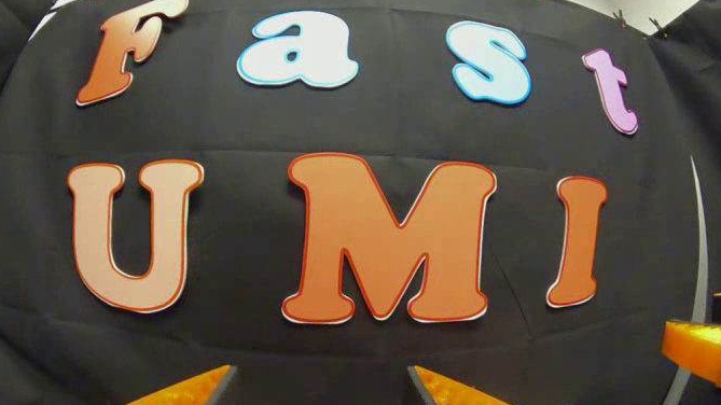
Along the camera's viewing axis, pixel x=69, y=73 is 55.3 centimetres out.
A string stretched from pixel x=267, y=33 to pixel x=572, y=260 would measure 83.3 centimetres.
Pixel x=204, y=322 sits 53.8 centimetres from the camera.
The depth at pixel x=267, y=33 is 63.3 centimetres.
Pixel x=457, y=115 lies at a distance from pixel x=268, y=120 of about 36.2 centimetres.
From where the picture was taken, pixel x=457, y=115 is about 64.6 centimetres away.
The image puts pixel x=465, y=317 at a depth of 60.1 centimetres.
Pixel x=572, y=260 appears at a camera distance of 61.9 centimetres.
